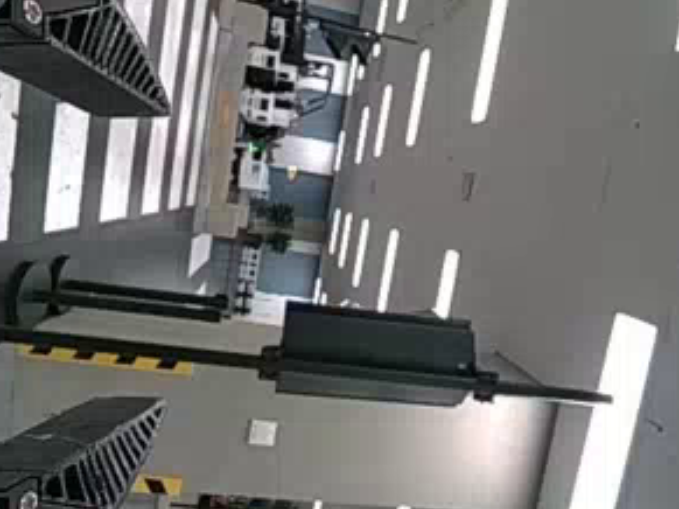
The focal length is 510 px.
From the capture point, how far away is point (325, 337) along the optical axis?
176.4 cm

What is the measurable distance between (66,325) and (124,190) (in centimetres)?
127.6

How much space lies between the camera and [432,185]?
205.37 inches

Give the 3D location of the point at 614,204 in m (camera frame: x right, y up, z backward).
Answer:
(1.314, 0.239, -2.367)

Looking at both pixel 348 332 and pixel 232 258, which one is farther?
pixel 232 258

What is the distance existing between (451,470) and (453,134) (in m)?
3.21

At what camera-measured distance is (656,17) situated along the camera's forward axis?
225.2 cm

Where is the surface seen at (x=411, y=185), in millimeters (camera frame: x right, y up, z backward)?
(861, 816, -5979)

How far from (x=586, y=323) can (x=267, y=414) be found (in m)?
1.61

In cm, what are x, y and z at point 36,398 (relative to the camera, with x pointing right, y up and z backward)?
(-137.5, -65.3, -230.3)

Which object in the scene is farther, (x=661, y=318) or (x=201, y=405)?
(x=201, y=405)

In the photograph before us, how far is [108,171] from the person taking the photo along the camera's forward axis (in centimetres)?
309.5

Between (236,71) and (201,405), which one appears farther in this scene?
(236,71)

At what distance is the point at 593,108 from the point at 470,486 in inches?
81.92

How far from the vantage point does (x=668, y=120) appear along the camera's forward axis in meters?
2.10

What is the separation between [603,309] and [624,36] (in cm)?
136.6

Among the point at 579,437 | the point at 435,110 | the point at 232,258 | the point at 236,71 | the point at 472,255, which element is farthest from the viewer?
the point at 232,258

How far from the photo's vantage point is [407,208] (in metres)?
6.08

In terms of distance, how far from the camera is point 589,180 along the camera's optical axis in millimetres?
2581

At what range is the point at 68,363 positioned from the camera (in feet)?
7.57

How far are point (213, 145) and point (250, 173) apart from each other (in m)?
2.19

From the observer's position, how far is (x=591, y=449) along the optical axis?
7.407 feet

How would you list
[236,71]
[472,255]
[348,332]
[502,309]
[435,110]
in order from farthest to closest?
1. [236,71]
2. [435,110]
3. [472,255]
4. [502,309]
5. [348,332]
